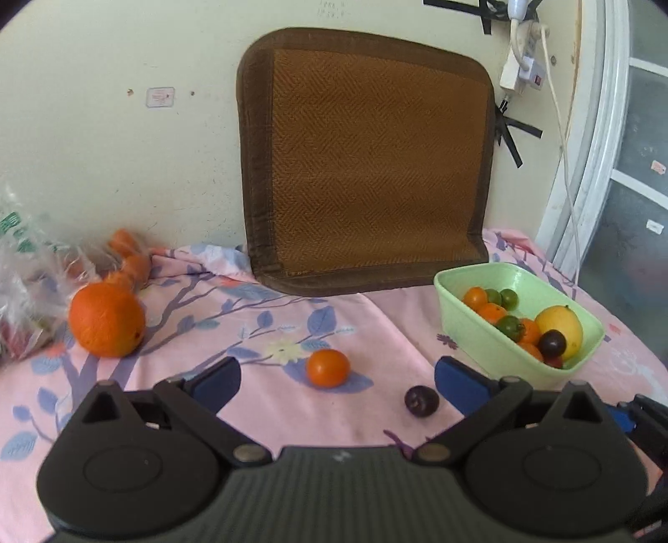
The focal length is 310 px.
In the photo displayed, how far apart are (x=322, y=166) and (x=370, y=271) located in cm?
14.7

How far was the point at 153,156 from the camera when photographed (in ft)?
0.962

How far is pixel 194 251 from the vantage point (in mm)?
354

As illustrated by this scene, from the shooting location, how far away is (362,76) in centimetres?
31.5

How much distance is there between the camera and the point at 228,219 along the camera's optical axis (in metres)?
0.376

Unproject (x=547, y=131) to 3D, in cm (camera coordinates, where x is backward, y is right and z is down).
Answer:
(-48.3, 42.9, -32.4)

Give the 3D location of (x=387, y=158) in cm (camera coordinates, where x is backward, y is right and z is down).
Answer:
(-38.9, 6.1, -17.2)

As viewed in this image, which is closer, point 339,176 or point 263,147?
point 263,147

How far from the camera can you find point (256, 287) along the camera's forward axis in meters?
0.351

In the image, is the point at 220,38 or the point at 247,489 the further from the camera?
the point at 220,38

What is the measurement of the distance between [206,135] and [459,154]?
35.3 centimetres

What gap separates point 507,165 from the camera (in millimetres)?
492

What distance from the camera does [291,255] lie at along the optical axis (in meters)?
0.406

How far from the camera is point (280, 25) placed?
26.0 cm

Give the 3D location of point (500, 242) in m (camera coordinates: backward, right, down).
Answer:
(-0.521, 0.295, -0.083)

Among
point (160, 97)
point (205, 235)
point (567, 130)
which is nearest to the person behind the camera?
point (160, 97)

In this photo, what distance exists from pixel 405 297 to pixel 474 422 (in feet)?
1.004

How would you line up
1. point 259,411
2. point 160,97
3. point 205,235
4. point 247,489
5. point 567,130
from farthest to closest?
point 567,130 → point 205,235 → point 160,97 → point 259,411 → point 247,489

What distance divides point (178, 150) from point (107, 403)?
0.328 metres

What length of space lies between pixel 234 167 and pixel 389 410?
31.5 centimetres

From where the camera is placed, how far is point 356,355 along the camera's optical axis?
268 millimetres

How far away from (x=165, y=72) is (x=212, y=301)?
27.2 centimetres

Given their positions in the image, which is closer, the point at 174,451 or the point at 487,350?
the point at 174,451
